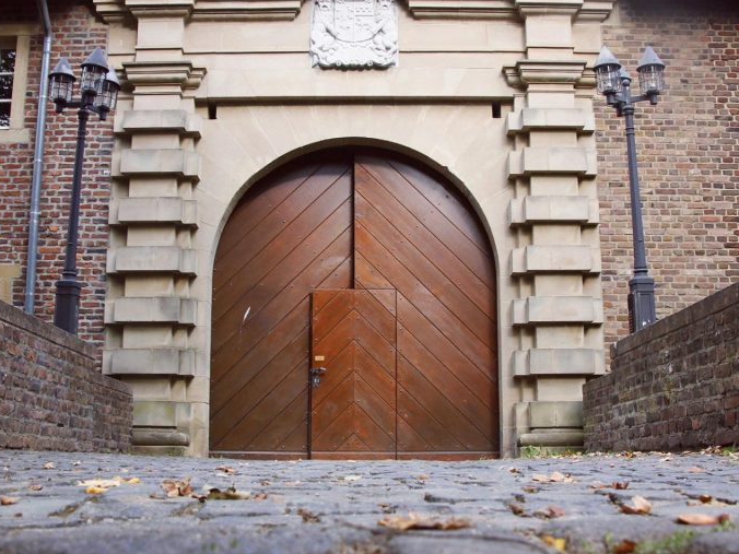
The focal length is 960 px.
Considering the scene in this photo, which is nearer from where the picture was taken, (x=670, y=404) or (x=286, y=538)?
(x=286, y=538)

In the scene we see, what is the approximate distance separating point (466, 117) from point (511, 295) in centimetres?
198

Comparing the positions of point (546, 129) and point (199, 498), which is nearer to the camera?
point (199, 498)

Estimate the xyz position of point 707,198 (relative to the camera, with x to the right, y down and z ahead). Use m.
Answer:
(3.62, -0.84, 10.28)

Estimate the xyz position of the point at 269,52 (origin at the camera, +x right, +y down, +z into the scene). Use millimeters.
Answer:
(-1066, -2390, 10275)

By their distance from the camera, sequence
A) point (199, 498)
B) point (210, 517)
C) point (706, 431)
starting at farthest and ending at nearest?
1. point (706, 431)
2. point (199, 498)
3. point (210, 517)

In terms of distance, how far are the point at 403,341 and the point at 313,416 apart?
123 centimetres

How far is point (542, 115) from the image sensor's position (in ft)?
32.7

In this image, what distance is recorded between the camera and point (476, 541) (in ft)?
6.65

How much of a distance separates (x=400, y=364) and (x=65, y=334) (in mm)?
3576

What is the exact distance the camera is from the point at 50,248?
1005cm

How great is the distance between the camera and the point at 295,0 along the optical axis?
401 inches

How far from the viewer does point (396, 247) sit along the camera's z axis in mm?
10329

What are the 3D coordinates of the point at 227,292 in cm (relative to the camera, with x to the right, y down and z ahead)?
(-151, 16, 1025)

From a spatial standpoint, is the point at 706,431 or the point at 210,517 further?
the point at 706,431

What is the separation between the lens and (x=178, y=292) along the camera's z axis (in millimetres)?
9779

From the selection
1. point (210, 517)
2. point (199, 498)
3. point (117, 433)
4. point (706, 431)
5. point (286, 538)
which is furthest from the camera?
point (117, 433)

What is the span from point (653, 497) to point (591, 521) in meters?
0.89

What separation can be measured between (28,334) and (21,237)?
10.8ft

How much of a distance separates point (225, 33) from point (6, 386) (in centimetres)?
502

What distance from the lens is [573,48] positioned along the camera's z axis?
10241 millimetres

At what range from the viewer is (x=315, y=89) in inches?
400

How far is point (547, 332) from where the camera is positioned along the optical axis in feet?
31.5
